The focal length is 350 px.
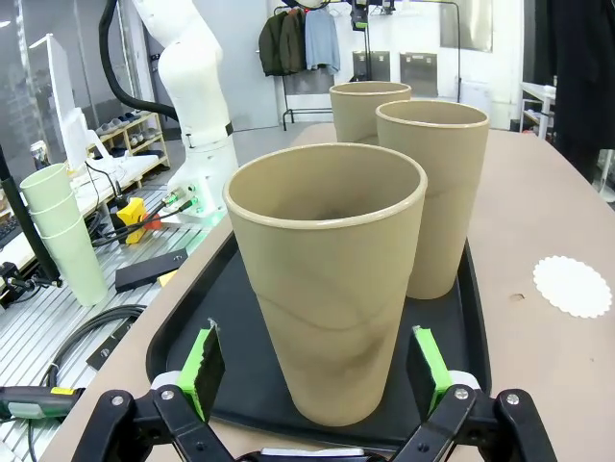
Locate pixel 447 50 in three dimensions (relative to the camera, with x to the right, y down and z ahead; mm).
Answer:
(1419, -1986, 3096)

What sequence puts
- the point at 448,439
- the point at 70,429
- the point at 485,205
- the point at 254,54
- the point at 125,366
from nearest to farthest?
the point at 448,439
the point at 70,429
the point at 125,366
the point at 485,205
the point at 254,54

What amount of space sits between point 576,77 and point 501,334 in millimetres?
1883

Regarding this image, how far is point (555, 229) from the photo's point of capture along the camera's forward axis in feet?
1.20

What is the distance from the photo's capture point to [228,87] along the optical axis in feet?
12.57

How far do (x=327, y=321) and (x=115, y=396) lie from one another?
85 mm

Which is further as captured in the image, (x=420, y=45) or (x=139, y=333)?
(x=420, y=45)

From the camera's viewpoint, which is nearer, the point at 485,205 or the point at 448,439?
the point at 448,439

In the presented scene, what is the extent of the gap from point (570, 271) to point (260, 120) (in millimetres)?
4105

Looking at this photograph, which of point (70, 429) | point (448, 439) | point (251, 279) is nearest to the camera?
point (448, 439)

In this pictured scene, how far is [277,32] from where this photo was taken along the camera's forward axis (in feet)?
10.67

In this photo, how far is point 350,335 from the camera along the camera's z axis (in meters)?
0.14

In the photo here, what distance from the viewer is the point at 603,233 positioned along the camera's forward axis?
1.142 feet

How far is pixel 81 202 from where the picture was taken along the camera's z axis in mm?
785

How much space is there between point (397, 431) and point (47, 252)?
562mm

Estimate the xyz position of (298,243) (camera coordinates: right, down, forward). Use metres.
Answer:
(-0.005, 0.001, 0.115)

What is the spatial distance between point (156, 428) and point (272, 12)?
4075 millimetres

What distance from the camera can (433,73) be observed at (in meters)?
3.28

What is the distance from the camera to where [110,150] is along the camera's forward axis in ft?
8.86

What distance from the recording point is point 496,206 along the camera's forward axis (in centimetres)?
42.5

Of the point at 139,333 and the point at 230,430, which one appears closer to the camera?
the point at 230,430

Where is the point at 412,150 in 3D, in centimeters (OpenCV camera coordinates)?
(6.6, -5.9, 21.9)

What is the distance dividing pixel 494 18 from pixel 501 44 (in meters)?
0.29
